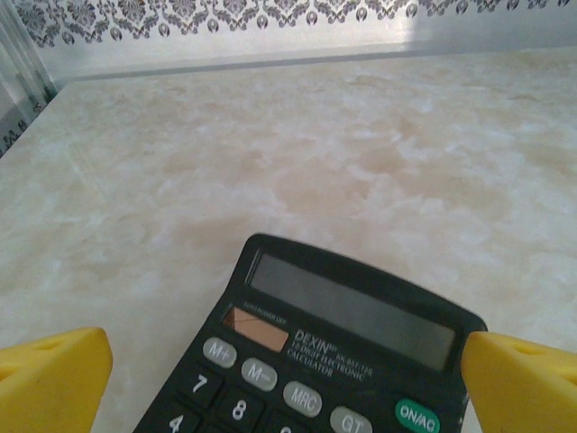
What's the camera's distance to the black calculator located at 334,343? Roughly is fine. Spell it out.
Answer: Six inches.
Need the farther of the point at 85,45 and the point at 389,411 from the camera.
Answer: The point at 85,45.
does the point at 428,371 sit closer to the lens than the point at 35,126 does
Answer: Yes.
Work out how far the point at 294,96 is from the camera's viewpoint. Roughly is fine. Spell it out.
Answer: Fifteen inches.
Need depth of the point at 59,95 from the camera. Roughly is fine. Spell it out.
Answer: Seventeen inches.
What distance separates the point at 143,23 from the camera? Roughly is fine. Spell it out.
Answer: Seventeen inches.
